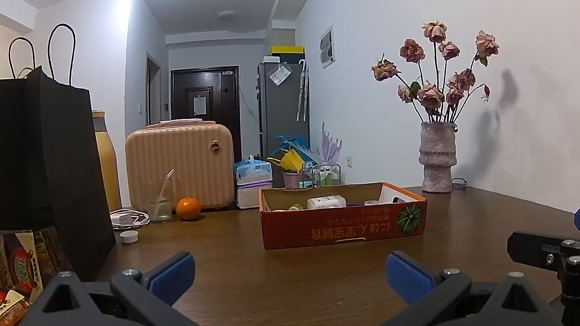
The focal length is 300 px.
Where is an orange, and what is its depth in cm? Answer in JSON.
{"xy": [189, 208], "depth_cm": 72.3}
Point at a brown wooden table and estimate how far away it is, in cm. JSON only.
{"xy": [293, 274], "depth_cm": 44.0}
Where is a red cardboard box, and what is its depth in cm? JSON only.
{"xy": [343, 224], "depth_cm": 54.9}
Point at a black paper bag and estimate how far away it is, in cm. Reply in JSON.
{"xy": [48, 169], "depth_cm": 30.4}
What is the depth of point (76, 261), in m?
0.34
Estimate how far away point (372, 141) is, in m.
1.94
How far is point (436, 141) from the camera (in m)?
0.92
